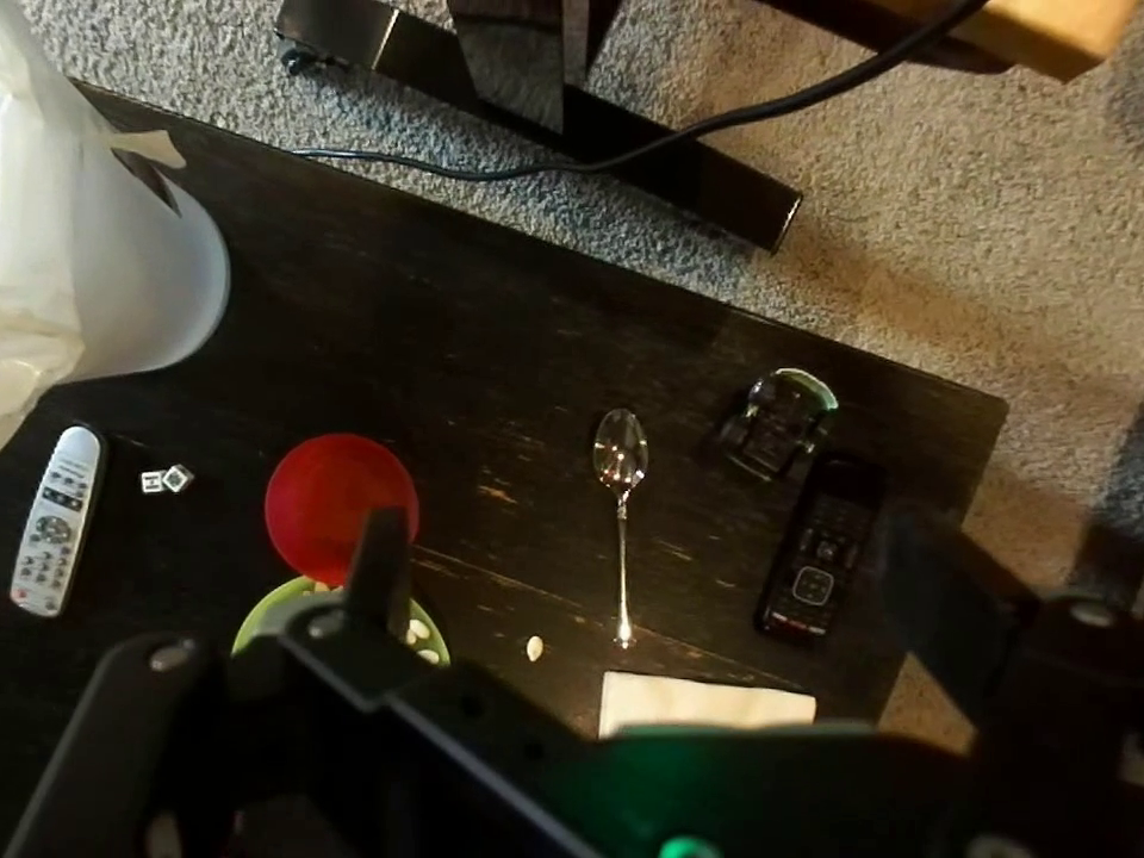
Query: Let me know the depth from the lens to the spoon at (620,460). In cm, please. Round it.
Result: 70
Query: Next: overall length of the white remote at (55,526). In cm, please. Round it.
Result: 17
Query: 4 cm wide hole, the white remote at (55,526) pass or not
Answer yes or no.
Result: no
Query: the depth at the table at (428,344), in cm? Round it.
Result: 71
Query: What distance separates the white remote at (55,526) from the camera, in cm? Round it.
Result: 74
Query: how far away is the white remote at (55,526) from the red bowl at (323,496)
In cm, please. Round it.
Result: 24
